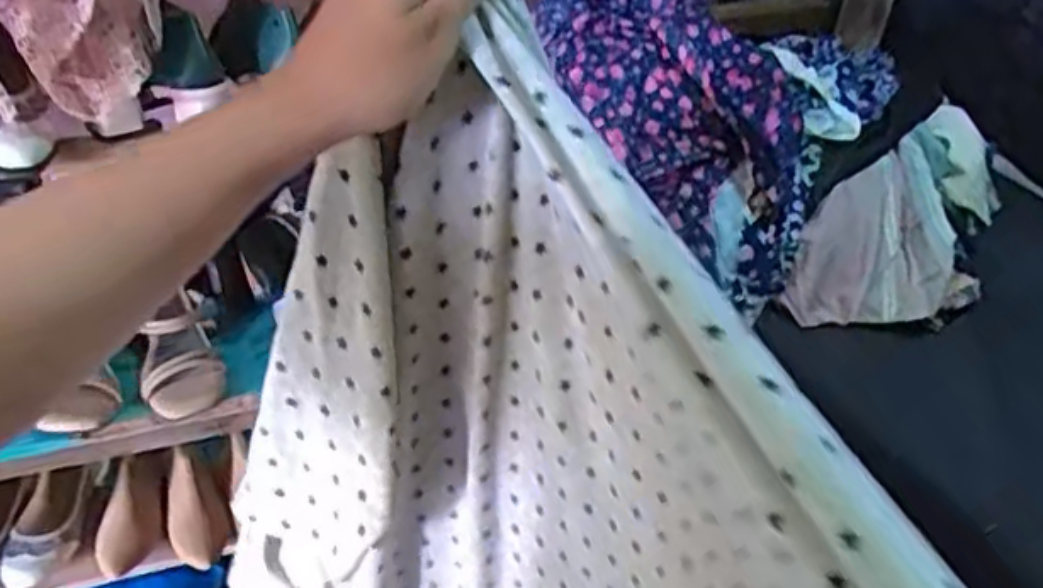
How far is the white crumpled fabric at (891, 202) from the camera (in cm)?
88.8
